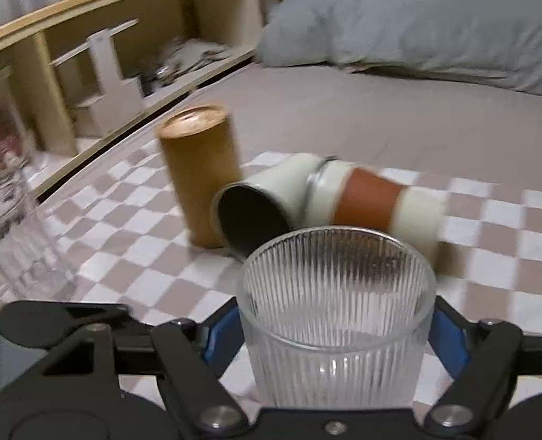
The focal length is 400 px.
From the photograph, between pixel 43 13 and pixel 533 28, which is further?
pixel 533 28

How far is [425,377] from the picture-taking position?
0.234 m

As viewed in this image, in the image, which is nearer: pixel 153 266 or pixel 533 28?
pixel 153 266

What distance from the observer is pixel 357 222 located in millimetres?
291

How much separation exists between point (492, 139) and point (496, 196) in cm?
31.7

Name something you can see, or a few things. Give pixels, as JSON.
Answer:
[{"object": "ribbed glass", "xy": [337, 315]}, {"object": "wooden shelf", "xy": [119, 7]}]

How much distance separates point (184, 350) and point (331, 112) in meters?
0.734

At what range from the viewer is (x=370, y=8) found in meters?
0.865

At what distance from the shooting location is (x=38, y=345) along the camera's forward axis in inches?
6.39

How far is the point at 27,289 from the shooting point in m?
0.329

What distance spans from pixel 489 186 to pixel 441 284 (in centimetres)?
15.3

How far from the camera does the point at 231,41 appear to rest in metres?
1.189

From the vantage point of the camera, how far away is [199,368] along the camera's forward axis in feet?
0.250

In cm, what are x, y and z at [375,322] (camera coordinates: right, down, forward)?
(4.0, 4.1, 14.9)

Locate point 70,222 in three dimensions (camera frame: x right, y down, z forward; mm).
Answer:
(-272, 5, 487)

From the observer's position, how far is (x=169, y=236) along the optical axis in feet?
1.356

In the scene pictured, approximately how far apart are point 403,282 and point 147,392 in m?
0.199
